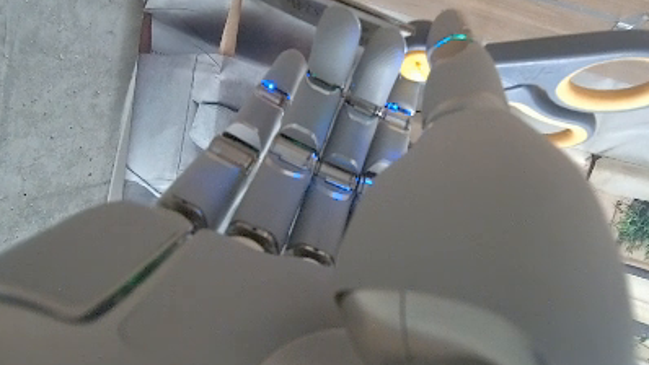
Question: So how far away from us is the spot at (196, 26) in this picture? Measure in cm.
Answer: 73.9

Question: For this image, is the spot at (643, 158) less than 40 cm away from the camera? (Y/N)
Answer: N

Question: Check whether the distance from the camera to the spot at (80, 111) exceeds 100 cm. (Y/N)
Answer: N

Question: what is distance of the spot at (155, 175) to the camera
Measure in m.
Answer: 0.819

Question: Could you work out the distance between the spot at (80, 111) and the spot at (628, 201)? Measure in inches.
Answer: 41.8

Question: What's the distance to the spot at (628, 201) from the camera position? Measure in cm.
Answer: 59.4

